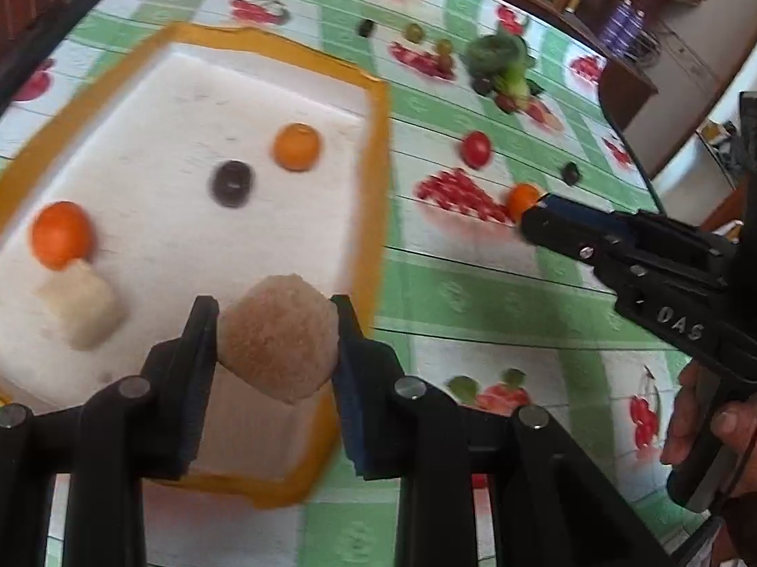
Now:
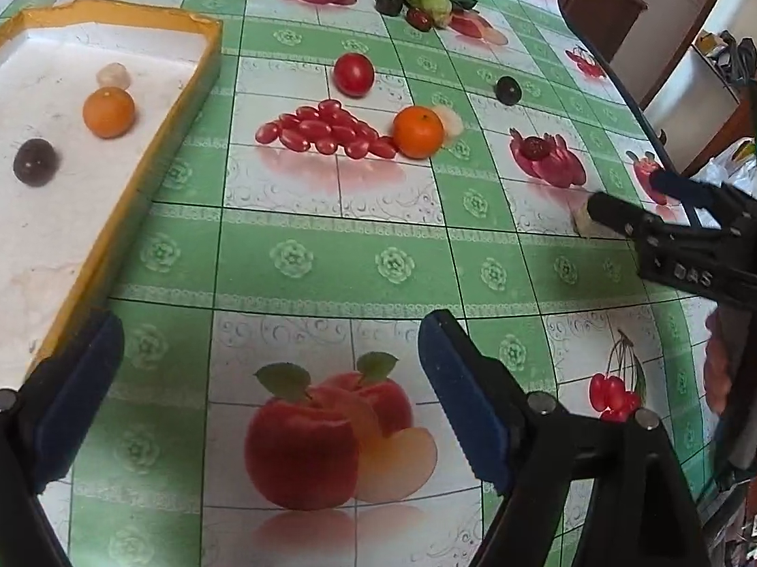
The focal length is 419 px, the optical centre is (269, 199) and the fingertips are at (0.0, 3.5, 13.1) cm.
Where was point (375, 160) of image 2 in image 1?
[494, 223]
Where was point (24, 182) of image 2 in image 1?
[217, 202]
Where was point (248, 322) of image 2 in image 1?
[434, 344]
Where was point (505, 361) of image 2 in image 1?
[580, 380]
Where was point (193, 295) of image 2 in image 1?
[393, 321]
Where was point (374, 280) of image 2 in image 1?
[504, 315]
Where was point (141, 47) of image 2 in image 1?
[299, 88]
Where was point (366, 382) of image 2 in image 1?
[509, 391]
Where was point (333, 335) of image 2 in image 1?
[486, 356]
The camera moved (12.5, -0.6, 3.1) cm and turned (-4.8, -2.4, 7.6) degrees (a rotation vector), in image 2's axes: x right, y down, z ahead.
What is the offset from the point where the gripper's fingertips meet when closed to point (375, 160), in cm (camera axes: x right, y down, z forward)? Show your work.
Same point in image 1: (494, 223)
Lens distortion: too large to triangulate
Depth ≈ 26.2 cm
Right of the camera ≈ 6.8 cm
Down from the camera ≈ -2.5 cm
Offset = (right, down, depth) − fingertips = (6.8, -2.5, 26.2) − (0.0, 3.5, 13.1) = (6.8, -6.0, 13.1) cm
Between the fingers? no
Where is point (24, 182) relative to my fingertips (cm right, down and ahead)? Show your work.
Same point in image 1: (217, 202)
Lens distortion: too large to triangulate
Depth ≈ 21.2 cm
Right of the camera ≈ -14.1 cm
Down from the camera ≈ -1.0 cm
Offset = (right, down, depth) − fingertips = (-14.1, -1.0, 21.2) − (0.0, 3.5, 13.1) = (-14.1, -4.5, 8.1) cm
Between the fingers? no
